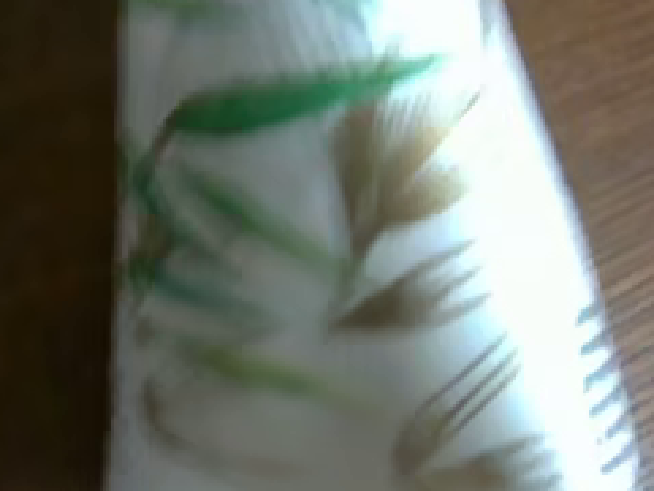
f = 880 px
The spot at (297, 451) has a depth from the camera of seven centimetres.
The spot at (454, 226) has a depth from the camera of seven centimetres.
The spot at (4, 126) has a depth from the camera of ten centimetres.
